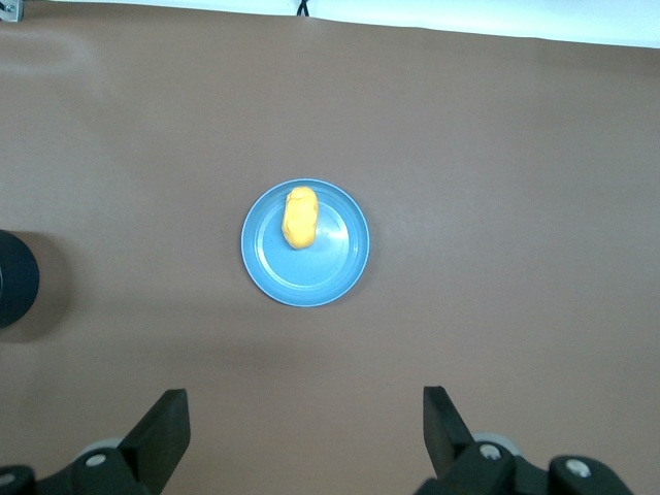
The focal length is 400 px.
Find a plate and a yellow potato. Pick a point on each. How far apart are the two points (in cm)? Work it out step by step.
Plate: at (307, 277), depth ≈ 63.1 cm
Yellow potato: at (301, 211), depth ≈ 58.2 cm
Difference in the image plane ≈ 10.0 cm
Depth difference = 63.1 - 58.2 = 4.9 cm
Total distance = sqrt(difference in the image plane^2 + depth difference^2) = sqrt(10.0^2 + 4.9^2) = 11.1 cm
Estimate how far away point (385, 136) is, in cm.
64.5
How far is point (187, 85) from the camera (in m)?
0.64
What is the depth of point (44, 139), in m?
0.63
